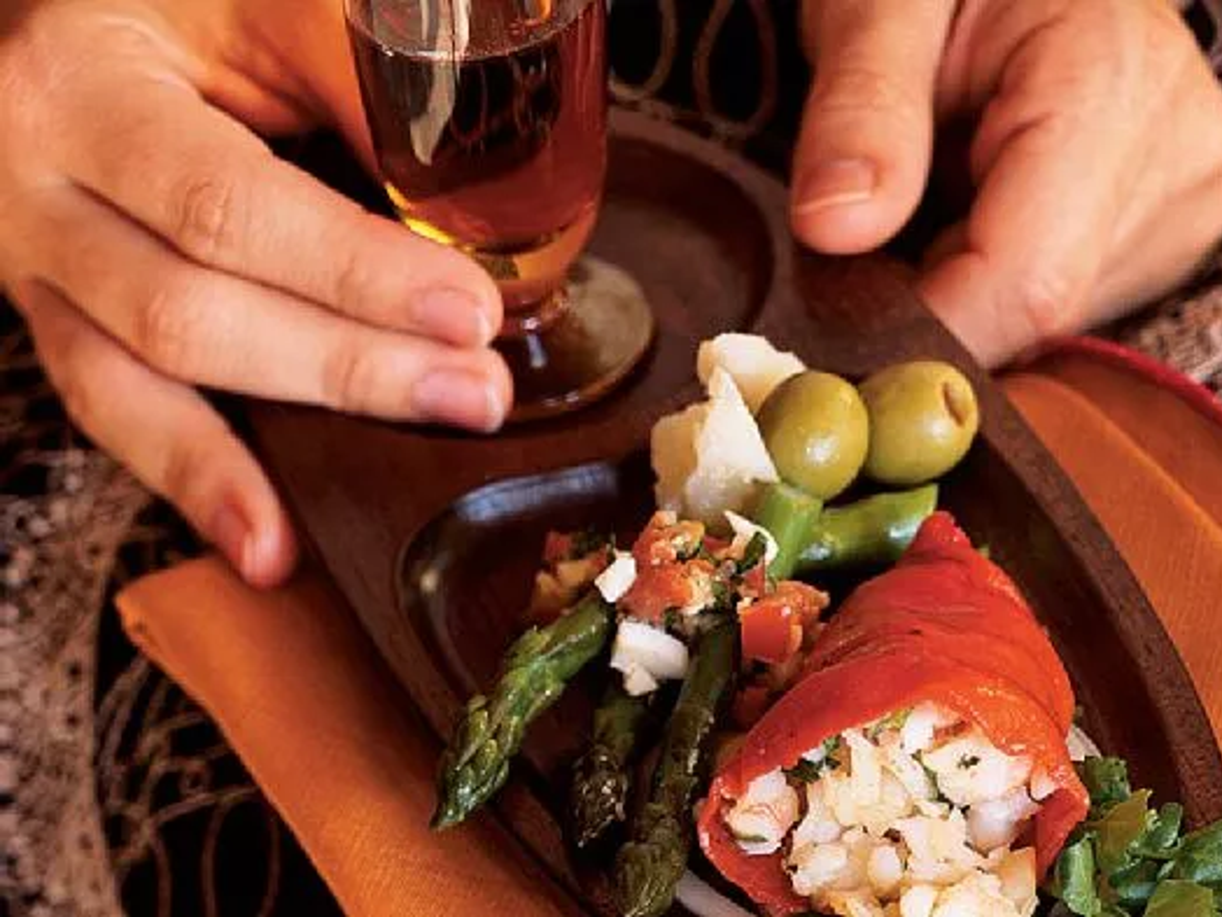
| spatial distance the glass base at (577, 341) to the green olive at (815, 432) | 88 mm |
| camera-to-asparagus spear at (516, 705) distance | 510 mm |
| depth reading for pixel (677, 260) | 652 mm |
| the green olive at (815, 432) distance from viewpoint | 551 mm |
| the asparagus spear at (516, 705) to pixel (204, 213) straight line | 143 mm |
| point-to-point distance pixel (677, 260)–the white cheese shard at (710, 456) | 118 mm |
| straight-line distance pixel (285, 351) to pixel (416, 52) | 82 mm |
